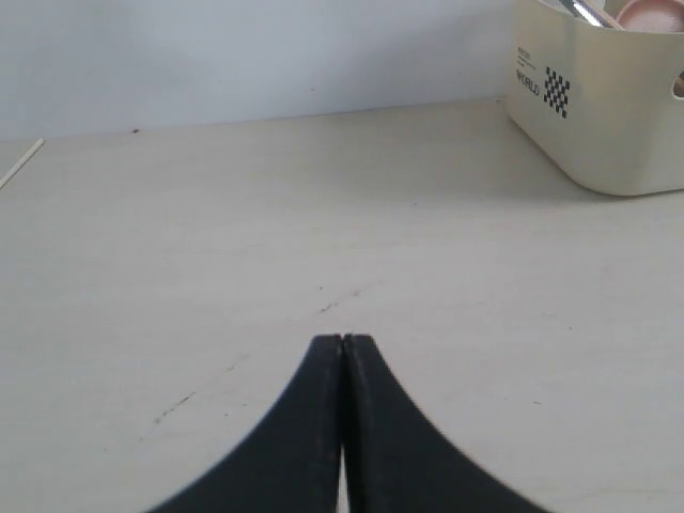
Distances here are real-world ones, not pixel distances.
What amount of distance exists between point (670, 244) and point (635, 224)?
3.1 cm

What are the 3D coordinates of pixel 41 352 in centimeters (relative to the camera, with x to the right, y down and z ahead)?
(-20.8, 8.3, 37.1)

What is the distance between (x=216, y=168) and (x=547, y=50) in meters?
0.348

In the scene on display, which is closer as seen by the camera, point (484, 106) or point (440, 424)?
point (440, 424)

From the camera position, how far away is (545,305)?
14.23 inches

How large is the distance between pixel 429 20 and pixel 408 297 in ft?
1.206

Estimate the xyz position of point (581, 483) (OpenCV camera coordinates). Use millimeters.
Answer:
(119, 123, 261)

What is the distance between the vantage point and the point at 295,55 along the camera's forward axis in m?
0.619

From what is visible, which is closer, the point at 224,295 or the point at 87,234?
the point at 224,295

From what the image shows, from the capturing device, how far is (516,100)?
563mm

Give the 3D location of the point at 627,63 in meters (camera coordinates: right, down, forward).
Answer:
(0.210, -0.123, 0.388)

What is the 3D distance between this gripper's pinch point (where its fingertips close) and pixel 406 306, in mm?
258

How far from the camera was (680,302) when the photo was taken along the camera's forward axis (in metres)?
0.353

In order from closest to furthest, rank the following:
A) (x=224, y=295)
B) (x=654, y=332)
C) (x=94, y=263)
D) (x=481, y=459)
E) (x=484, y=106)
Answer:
(x=481, y=459)
(x=654, y=332)
(x=224, y=295)
(x=94, y=263)
(x=484, y=106)

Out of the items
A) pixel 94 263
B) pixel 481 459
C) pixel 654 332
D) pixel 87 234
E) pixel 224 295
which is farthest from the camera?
pixel 87 234

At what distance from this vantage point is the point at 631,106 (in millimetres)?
404

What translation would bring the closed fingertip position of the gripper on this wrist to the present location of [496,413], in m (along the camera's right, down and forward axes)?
(0.086, 0.069, 0.178)

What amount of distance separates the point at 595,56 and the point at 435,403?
289mm

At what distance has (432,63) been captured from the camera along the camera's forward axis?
0.633 meters

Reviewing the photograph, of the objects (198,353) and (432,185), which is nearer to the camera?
(198,353)

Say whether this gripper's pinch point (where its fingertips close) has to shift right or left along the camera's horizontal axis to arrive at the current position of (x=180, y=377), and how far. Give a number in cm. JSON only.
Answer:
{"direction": "left", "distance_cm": 10.4}

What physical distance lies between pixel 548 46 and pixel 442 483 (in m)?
0.479

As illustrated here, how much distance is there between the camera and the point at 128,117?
660 mm

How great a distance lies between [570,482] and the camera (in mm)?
262

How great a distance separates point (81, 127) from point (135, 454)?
1.625ft

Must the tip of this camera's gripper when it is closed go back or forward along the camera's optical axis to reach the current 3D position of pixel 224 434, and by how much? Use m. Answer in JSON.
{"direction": "forward", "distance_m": 0.183}

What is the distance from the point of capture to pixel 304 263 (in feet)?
1.389
